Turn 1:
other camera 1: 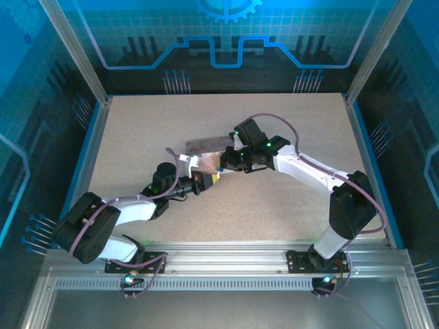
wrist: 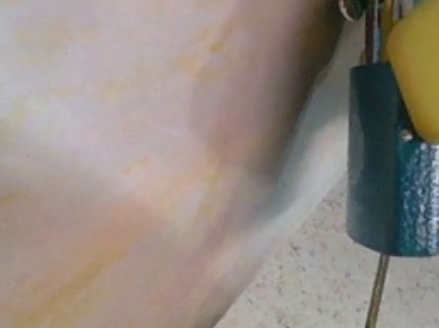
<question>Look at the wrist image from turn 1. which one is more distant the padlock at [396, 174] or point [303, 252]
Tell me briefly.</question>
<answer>Probably point [303, 252].</answer>
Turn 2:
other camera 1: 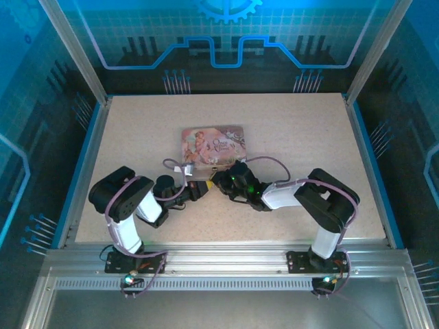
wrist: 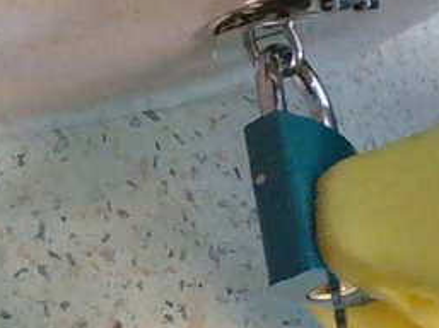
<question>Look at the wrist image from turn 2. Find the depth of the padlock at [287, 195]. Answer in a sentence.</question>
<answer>The depth is 92 millimetres.</answer>
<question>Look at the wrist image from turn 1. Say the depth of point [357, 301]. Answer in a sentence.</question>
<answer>It's about 301 millimetres away.</answer>
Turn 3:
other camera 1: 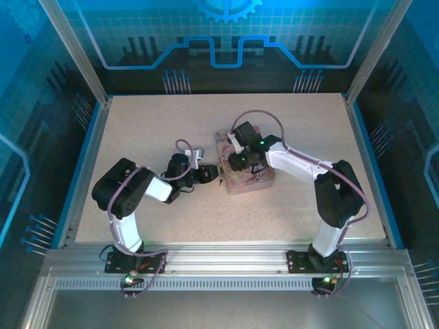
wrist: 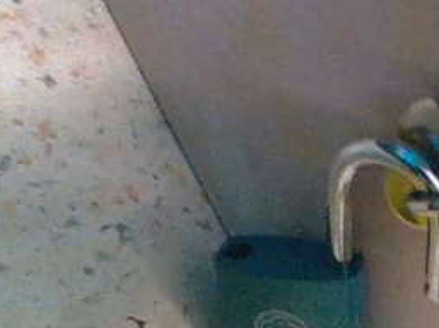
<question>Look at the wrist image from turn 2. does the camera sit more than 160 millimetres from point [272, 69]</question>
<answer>nope</answer>
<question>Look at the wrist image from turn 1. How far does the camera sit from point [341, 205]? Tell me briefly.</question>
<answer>Roughly 325 millimetres from the viewpoint.</answer>
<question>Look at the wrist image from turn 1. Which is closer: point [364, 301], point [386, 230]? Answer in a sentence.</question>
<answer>The closer one is point [386, 230].</answer>
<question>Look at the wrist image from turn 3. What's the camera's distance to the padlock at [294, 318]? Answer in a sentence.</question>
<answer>It's roughly 108 millimetres from the lens.</answer>
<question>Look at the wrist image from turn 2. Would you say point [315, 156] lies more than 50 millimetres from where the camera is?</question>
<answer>yep</answer>
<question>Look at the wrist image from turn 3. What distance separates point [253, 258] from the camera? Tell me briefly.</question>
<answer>About 114 millimetres from the camera.</answer>
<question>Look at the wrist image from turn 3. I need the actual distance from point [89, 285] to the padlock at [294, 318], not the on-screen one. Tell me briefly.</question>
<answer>Straight line: 34 millimetres.</answer>
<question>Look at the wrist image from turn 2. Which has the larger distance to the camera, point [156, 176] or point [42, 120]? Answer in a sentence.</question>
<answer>Point [156, 176] is deeper.</answer>
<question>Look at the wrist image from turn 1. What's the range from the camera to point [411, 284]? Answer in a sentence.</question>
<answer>It's roughly 332 millimetres from the lens.</answer>
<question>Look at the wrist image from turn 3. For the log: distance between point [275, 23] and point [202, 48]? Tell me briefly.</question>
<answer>18 millimetres</answer>
